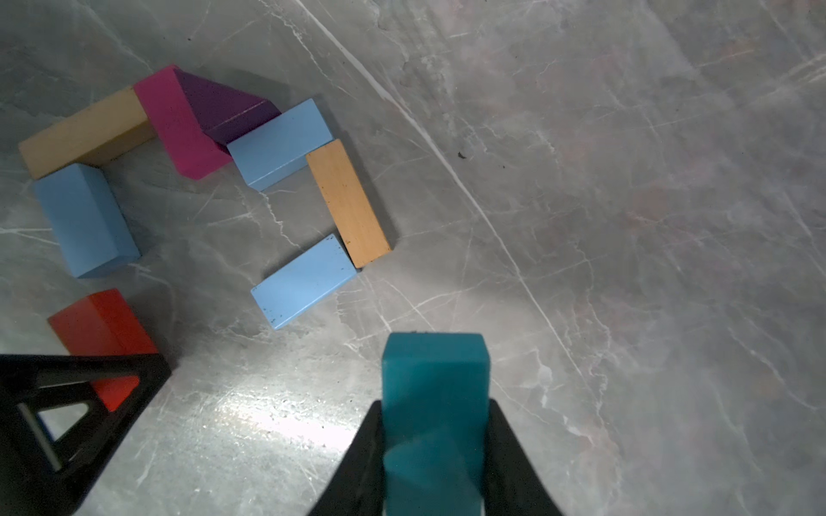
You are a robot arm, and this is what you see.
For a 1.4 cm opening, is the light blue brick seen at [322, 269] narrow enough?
No
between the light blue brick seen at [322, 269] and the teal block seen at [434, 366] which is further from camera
The light blue brick
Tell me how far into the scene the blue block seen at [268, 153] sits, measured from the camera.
About 18.4 cm
